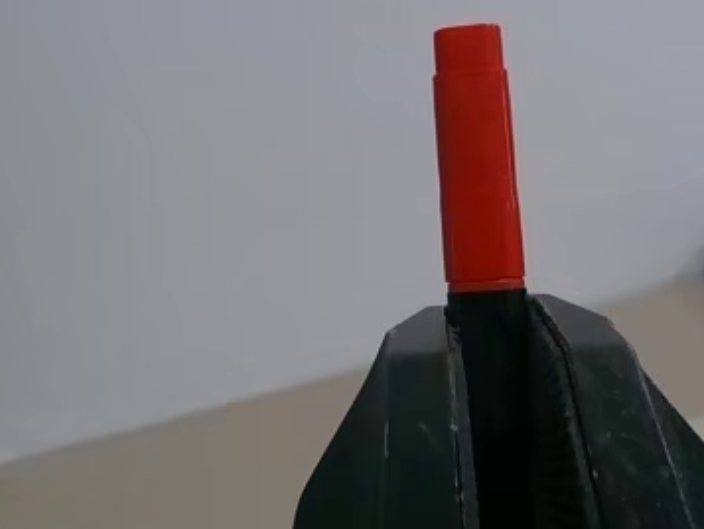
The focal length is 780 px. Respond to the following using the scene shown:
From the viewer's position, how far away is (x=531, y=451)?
86 millimetres

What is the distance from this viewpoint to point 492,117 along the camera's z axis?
9.9cm

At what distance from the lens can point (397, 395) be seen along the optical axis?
76 mm

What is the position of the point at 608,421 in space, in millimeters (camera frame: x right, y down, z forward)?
(23, 14, 68)

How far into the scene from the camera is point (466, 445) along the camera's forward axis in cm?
7.0

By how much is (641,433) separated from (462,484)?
0.66 inches

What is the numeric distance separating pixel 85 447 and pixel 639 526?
2.014ft

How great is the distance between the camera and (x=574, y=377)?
7.4cm

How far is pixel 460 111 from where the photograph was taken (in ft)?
0.329

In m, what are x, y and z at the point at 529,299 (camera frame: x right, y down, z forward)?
(0.022, 0.004, 0.097)

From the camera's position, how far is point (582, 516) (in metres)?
0.063

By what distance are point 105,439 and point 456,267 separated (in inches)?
22.73

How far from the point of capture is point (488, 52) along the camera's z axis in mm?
101

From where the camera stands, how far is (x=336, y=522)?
0.213 ft

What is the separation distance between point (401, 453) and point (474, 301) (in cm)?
3.1

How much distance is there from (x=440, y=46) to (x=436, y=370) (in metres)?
0.047

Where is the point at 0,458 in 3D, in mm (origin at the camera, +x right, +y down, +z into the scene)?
(-268, 149, 627)
